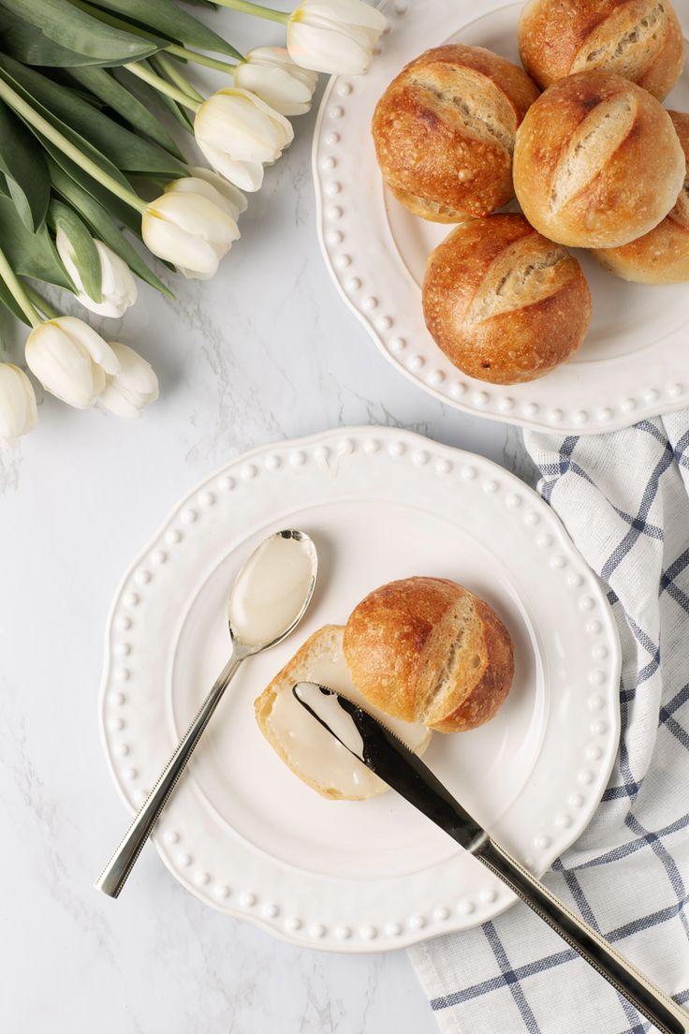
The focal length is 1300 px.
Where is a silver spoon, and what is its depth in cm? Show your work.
Location: (206, 711)
Edges: (107, 893), (301, 534)
Apparent span = sqrt((301 - 107)^2 + (893 - 534)^2) = 408 px
Actual span ≈ 17.4 cm
Distance from the camera = focal length * actual span / apparent span = 1300 * 17.4 / 408 = 55.4 cm
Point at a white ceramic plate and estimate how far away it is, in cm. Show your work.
Location: (360, 551)
Edges: (241, 915), (480, 460)
Apparent span = sqrt((480 - 241)^2 + (915 - 460)^2) = 514 px
Actual span ≈ 22.1 cm
Distance from the camera = focal length * actual span / apparent span = 1300 * 22.1 / 514 = 55.9 cm
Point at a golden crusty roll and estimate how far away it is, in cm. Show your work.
Location: (451, 132)
Edges: (427, 217), (476, 48)
Apparent span = sqrt((476 - 427)^2 + (217 - 48)^2) = 176 px
Actual span ≈ 6.9 cm
Distance from the camera = focal length * actual span / apparent span = 1300 * 6.9 / 176 = 51.0 cm
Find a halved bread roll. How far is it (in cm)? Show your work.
Location: (310, 734)
Edges: (293, 657), (359, 798)
Apparent span = sqrt((359 - 293)^2 + (798 - 657)^2) = 156 px
Actual span ≈ 6.6 cm
Distance from the camera = focal length * actual span / apparent span = 1300 * 6.6 / 156 = 55.0 cm
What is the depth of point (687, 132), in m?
0.509
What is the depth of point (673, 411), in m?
0.550
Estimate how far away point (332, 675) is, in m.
0.551
